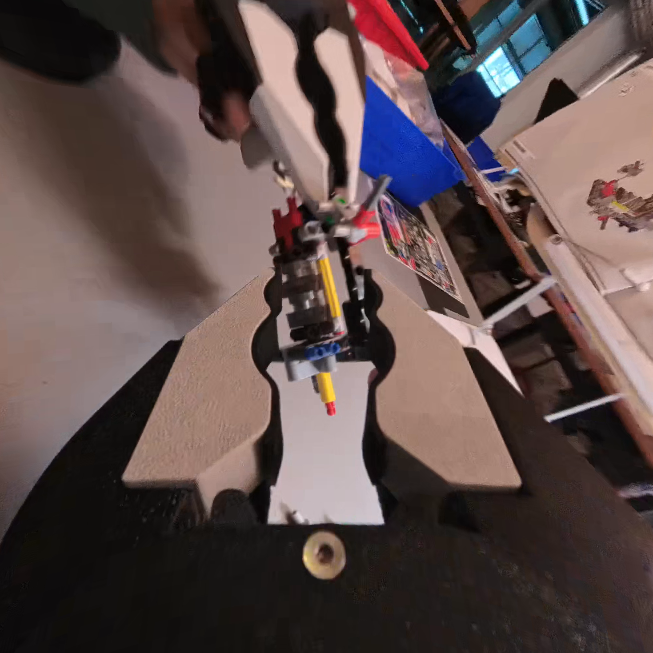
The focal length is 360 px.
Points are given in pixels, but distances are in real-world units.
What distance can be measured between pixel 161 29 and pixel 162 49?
0.041ft

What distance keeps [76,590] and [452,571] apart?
2.02 inches

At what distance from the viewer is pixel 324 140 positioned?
181mm

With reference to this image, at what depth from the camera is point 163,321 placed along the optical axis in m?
0.20

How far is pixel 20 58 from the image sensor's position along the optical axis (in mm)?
204

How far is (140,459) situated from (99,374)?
0.405ft

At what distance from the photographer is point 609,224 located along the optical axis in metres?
0.38

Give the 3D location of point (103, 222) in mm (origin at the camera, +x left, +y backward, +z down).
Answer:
(129, -203, -61)

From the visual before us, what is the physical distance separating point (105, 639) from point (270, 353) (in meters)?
0.07

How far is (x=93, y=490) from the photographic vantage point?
63 millimetres

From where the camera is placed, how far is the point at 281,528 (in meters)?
0.05

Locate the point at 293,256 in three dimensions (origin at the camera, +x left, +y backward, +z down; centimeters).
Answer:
(1.6, -17.1, -3.5)

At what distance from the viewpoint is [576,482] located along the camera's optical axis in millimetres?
65

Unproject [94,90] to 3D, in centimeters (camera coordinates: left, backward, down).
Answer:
(16.4, -24.3, -16.7)

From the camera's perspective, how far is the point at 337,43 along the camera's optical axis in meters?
0.18

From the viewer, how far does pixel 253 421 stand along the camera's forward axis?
0.244ft

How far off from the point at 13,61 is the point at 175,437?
27.4cm
